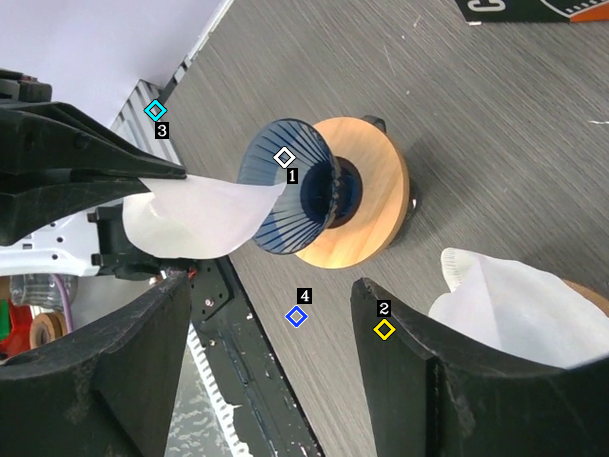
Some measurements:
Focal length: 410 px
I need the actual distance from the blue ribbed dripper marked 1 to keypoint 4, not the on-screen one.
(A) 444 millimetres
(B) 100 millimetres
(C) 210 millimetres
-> (C)
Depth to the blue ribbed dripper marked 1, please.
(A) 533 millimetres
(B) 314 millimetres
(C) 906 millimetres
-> (B)
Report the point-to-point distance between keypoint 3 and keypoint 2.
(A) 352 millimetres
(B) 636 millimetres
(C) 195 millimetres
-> (B)
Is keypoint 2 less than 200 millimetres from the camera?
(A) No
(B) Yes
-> (B)
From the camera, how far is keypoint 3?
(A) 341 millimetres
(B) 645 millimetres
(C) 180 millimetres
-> (B)
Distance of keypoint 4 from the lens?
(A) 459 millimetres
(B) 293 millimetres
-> (A)
